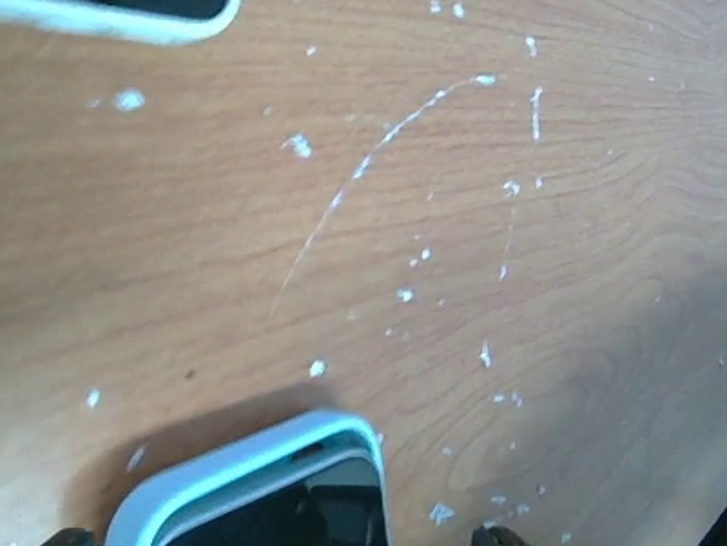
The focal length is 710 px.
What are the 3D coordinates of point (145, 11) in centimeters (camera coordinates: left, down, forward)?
(4.1, -4.9, 13.0)

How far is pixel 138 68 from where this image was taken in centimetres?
14.1

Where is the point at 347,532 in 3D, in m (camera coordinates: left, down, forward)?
(0.004, 0.062, 0.169)

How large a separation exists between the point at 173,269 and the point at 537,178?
16.2 centimetres

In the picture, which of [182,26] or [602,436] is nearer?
[182,26]

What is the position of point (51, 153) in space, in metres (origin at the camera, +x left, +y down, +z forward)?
(0.058, -0.022, 0.127)

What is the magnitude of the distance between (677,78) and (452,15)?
19.7 cm

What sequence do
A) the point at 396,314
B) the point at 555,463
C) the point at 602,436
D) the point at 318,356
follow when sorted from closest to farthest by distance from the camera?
1. the point at 318,356
2. the point at 396,314
3. the point at 555,463
4. the point at 602,436

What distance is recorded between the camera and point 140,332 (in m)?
0.141

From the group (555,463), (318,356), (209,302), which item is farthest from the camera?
(555,463)

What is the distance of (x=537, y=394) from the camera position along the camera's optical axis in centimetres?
27.0

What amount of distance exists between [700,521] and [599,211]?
221mm

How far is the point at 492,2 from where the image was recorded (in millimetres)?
244

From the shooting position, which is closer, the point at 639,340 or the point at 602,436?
the point at 602,436

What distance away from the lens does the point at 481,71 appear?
239mm

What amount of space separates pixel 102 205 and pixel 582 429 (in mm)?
231

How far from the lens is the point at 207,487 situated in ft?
0.453

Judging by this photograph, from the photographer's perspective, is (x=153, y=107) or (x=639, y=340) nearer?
(x=153, y=107)

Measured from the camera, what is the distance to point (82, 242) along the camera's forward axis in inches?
5.16

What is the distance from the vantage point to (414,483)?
21.2 cm

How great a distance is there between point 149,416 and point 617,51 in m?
0.265

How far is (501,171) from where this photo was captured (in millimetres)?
249

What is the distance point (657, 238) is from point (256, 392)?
0.845ft
